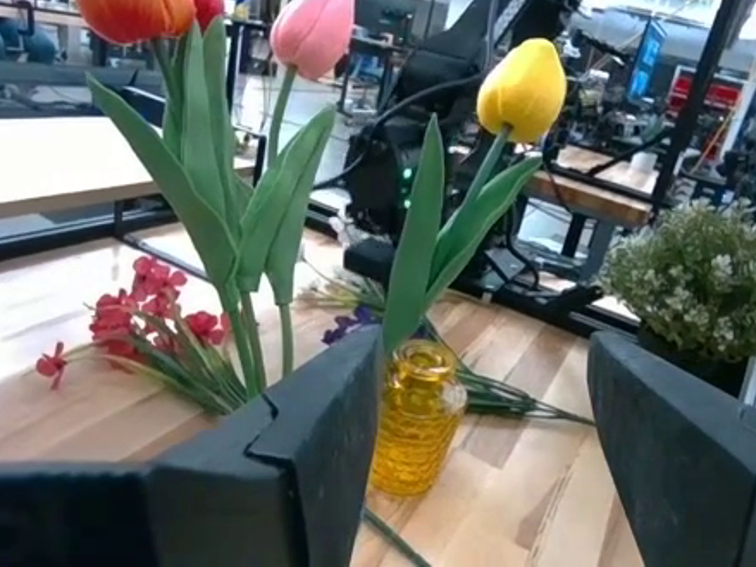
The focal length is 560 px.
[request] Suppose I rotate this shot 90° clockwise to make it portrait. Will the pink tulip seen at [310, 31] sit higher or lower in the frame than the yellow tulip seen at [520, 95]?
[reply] higher
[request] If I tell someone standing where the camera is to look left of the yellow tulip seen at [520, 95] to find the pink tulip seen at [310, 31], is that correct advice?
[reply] yes
